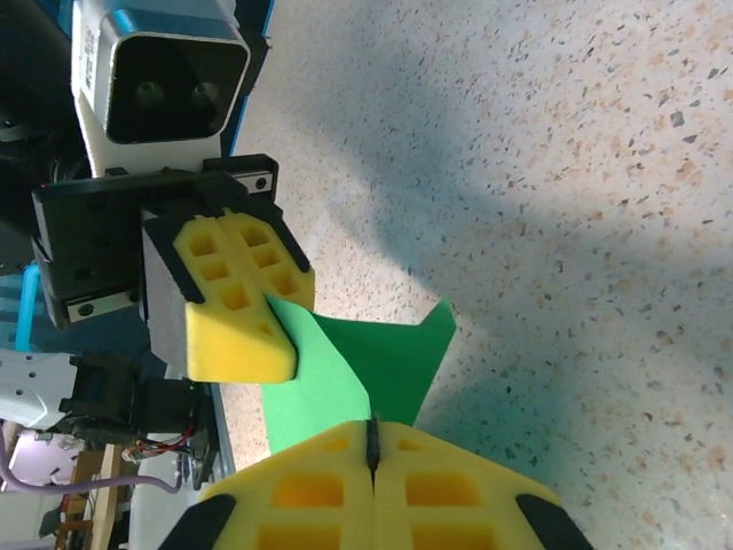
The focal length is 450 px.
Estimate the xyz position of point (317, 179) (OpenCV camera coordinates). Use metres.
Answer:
(-0.039, -0.078, 0.347)

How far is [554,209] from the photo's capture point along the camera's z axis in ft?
0.501

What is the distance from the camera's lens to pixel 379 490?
0.064 m

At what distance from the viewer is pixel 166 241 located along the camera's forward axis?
0.495ft

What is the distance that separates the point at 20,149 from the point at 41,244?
8.6cm

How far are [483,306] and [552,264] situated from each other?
1.30 inches

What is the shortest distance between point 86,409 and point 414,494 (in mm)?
478

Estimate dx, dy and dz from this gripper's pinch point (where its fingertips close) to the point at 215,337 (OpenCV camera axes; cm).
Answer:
(-5.0, -1.6, 5.1)

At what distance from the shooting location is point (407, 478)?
0.069 meters

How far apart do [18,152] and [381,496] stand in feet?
0.802

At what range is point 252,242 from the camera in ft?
0.567

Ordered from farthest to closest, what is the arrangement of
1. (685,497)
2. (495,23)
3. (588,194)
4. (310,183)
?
1. (310,183)
2. (495,23)
3. (588,194)
4. (685,497)

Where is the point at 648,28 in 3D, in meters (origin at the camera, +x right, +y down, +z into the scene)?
(0.085, -0.076, 0.134)

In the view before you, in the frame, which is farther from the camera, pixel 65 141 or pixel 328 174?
pixel 328 174

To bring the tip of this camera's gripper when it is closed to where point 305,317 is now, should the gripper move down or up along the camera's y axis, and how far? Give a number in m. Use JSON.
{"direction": "up", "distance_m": 0.023}

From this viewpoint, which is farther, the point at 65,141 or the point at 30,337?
the point at 30,337

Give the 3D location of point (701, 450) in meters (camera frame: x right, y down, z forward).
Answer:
(0.079, 0.041, 0.105)

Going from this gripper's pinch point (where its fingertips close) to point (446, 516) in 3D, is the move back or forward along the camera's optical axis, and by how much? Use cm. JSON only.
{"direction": "back", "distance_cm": 3.5}

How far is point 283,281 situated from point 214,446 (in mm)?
365

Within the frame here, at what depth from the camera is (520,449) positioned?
0.148m

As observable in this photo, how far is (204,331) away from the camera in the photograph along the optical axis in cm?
14.3

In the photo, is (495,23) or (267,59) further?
(267,59)

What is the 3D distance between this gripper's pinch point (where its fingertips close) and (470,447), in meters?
0.087

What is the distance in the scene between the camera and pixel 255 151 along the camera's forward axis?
54.0 cm

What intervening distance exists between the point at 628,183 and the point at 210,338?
0.137 metres

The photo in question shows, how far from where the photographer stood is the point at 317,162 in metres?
0.354

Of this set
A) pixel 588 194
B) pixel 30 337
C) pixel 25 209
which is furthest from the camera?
pixel 30 337
